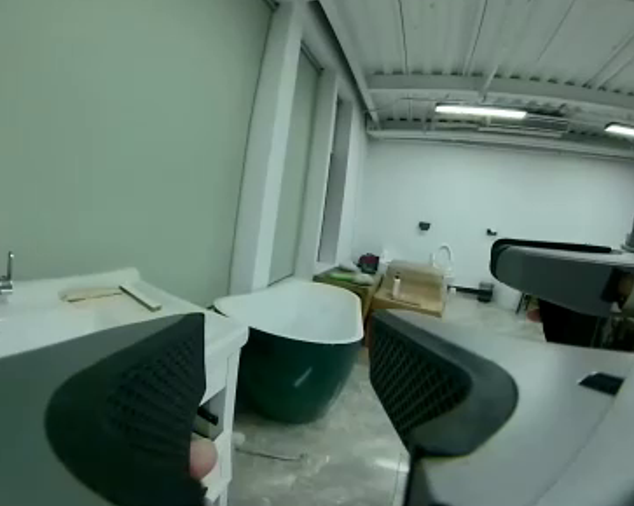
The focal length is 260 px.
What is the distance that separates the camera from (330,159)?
10.157ft

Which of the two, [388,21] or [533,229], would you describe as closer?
[388,21]

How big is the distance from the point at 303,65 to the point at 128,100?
1.669 meters

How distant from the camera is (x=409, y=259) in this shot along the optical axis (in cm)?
421.4

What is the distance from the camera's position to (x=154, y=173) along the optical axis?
92.0cm

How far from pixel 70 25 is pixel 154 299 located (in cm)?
90.4

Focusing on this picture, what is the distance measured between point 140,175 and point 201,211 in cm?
41.2

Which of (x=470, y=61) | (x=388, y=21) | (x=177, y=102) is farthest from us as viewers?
(x=470, y=61)

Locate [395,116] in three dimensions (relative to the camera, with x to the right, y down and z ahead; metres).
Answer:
(1.273, -2.082, 3.669)

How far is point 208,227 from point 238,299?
0.419 metres

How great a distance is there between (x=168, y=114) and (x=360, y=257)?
3783 mm

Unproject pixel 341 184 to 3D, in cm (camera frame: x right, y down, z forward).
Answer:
(30.5, -82.7, 312.7)

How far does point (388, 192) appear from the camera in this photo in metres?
4.118

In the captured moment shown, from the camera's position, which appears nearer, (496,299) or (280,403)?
(280,403)

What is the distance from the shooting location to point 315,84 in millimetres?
2157

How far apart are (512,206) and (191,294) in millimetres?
4458

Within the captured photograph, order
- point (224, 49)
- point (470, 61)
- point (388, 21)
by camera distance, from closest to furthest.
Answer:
point (224, 49) → point (388, 21) → point (470, 61)

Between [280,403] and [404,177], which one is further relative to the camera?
[404,177]

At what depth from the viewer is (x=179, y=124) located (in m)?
0.959

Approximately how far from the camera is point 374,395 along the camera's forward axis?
1.643 m

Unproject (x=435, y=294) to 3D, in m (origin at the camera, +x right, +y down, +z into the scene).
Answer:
(1.013, 0.379, 2.246)

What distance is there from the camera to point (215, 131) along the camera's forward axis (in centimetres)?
118.9

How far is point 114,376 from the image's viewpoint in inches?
2.11
